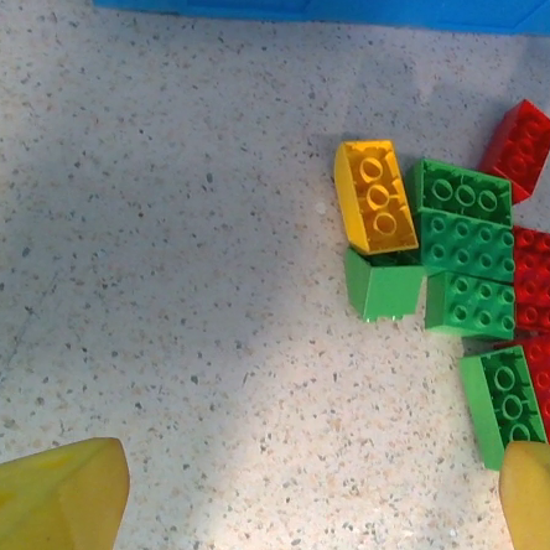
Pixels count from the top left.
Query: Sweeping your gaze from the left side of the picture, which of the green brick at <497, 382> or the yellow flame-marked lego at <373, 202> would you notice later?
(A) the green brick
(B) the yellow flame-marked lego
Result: (A) the green brick
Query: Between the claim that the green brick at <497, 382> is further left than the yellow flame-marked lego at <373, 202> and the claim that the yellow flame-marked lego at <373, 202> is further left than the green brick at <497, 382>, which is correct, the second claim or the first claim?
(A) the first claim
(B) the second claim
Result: (B) the second claim
